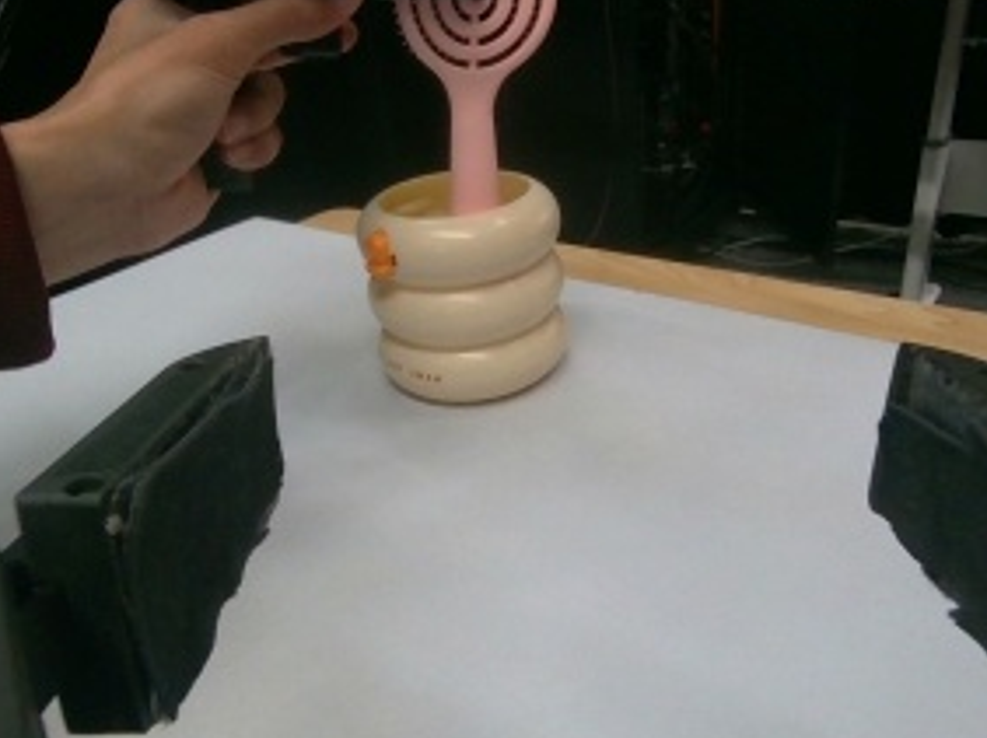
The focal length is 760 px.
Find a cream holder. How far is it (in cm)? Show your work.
Pixel: (467, 267)
Opposite edges: (369, 292), (561, 280)
Size in pixels = √((561 − 369)² + (292 − 280)²) = 192 px
Actual size ≈ 9.7 cm
Distance from the camera = focal length × actual size / size in pixels = 760 × 9.7 / 192 = 38.4 cm
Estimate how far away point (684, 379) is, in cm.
39.3
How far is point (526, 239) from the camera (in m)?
0.36
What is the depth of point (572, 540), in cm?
29.9
